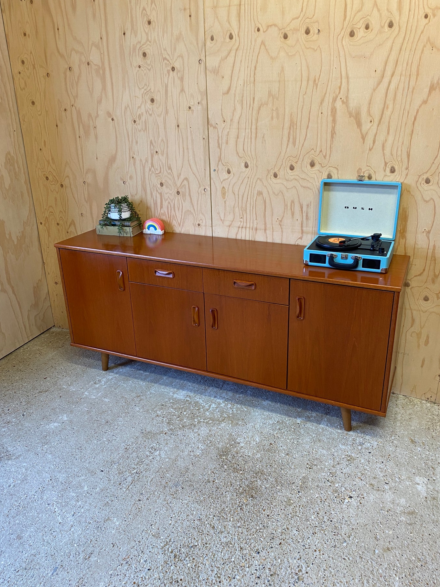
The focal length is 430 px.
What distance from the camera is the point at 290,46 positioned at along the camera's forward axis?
2019 millimetres

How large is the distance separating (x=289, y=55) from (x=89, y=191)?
1.45 m

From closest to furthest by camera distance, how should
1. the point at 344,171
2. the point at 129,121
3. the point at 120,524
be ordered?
the point at 120,524 → the point at 344,171 → the point at 129,121

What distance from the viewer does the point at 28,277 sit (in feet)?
9.81

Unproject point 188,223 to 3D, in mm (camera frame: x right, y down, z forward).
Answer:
(-188, -418, 2577)

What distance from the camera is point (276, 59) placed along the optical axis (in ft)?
6.77

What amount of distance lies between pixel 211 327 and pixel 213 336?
0.18 feet

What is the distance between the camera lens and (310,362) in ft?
6.79

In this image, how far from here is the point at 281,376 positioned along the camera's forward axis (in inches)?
85.5

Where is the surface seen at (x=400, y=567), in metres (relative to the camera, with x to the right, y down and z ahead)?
(0.63, 0.95, 1.50)

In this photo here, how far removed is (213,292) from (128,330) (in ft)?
2.08

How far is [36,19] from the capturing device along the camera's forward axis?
251cm

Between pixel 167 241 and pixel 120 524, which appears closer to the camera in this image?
pixel 120 524

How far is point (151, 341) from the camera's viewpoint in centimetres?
245

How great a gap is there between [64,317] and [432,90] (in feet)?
8.81

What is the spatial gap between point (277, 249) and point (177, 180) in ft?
2.38

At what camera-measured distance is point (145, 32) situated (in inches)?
90.1

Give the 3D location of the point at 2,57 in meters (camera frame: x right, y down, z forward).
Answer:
(-1.30, -1.41, 2.60)

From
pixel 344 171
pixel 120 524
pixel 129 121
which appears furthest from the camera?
pixel 129 121

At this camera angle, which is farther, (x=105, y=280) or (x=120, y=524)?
(x=105, y=280)

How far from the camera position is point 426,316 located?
218 centimetres

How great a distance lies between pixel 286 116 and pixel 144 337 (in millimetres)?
1399

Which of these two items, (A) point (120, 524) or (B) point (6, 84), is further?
(B) point (6, 84)
